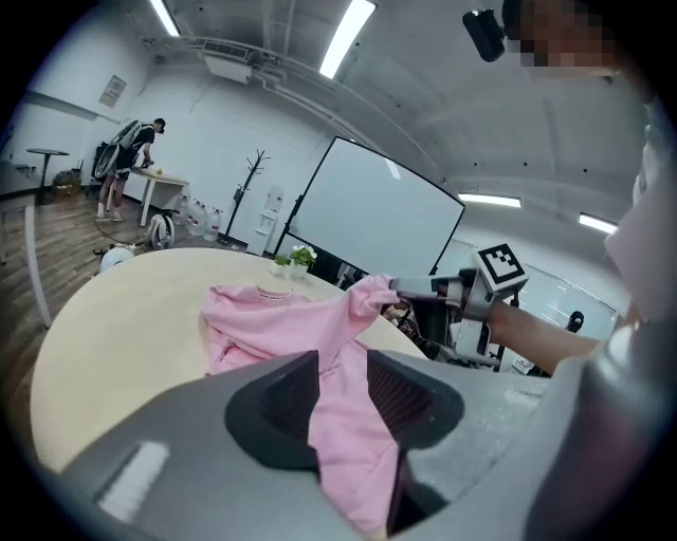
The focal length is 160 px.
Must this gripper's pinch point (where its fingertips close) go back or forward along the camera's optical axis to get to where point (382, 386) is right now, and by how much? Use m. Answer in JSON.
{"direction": "back", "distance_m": 0.019}

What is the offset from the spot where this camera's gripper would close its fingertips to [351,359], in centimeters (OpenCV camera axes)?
(1.8, 15.2, 23.9)

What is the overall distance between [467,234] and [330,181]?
3.731 metres

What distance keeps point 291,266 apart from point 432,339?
1.984 ft

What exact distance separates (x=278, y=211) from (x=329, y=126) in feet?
6.469

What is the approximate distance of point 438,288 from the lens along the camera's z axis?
0.198 m

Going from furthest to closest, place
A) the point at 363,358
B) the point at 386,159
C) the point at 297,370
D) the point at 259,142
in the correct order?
1. the point at 259,142
2. the point at 386,159
3. the point at 363,358
4. the point at 297,370

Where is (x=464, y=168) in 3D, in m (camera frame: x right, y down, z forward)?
(2.706, -2.278, 2.592)

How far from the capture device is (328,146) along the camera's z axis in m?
2.577

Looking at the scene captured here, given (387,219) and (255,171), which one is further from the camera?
(255,171)

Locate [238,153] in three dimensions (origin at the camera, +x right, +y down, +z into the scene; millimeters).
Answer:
(-1771, -2071, 2113)

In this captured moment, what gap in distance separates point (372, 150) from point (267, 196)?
2.183 metres

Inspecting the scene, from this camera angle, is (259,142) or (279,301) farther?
(259,142)

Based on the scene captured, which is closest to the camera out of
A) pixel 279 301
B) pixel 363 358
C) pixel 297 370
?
pixel 297 370

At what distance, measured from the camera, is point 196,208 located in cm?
201.8

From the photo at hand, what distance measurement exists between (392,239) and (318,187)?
69.1 centimetres

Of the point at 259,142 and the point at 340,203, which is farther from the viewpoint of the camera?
the point at 259,142

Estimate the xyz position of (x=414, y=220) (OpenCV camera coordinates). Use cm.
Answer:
(55.7, -39.9, 112.0)

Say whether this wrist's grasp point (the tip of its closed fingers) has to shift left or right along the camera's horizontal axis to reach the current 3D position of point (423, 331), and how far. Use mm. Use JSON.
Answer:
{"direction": "right", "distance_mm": 123}

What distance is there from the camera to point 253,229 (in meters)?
2.622

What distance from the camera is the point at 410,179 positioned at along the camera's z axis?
1.055 m

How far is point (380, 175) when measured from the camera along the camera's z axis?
3.523 ft

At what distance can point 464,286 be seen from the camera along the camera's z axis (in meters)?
0.184

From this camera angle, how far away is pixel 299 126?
228.3 cm

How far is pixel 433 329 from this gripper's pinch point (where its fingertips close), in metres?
0.175

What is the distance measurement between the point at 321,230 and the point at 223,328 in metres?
1.052

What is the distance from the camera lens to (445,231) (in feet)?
3.647
